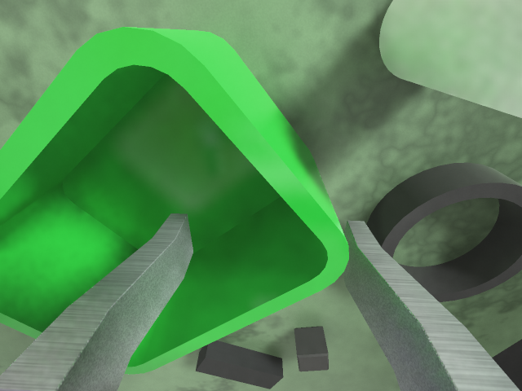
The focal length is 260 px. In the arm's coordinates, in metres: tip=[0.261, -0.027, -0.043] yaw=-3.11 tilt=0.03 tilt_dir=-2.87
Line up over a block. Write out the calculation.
Block: pixel (311, 349)
Where the gripper would land: (265, 191)
Offset right in the picture: about 0.044 m
Offset up in the picture: about -0.141 m
Picture right, in the arm's axes = (cos(yaw), sin(yaw)) = (cos(-3.11), sin(-3.11)) = (-1.000, -0.032)
Picture up, in the arm's axes = (-sin(yaw), cos(yaw)) = (0.032, -1.000)
Move = offset right * picture right + offset up * picture up = 0.044 * (-1.000, -0.032) + (-0.141) * (0.032, -1.000) = (-0.049, 0.140) m
New position = tip + move = (0.261, -0.027) + (-0.049, 0.140) = (0.212, 0.113) m
Distance to move = sqrt((-0.049)^2 + 0.140^2) = 0.148 m
Lined up before the move (within 0.02 m)? 0.148 >= 0.02, so no
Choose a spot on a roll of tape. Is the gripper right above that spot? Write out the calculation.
Roll of tape: pixel (440, 193)
Where the gripper would land: (265, 191)
Offset right in the picture: about 0.089 m
Offset up in the picture: about 0.013 m
Picture right, in the arm's axes = (cos(yaw), sin(yaw)) = (cos(-3.11), sin(-3.11)) = (-1.000, -0.032)
Picture up, in the arm's axes = (-sin(yaw), cos(yaw)) = (0.032, -1.000)
Move = offset right * picture right + offset up * picture up = 0.089 * (-1.000, -0.032) + 0.013 * (0.032, -1.000) = (-0.089, -0.016) m
New position = tip + move = (0.261, -0.027) + (-0.089, -0.016) = (0.172, -0.043) m
Distance to move = sqrt((-0.089)^2 + (-0.016)^2) = 0.090 m
Lined up (within 0.02 m)? 0.090 >= 0.02, so no
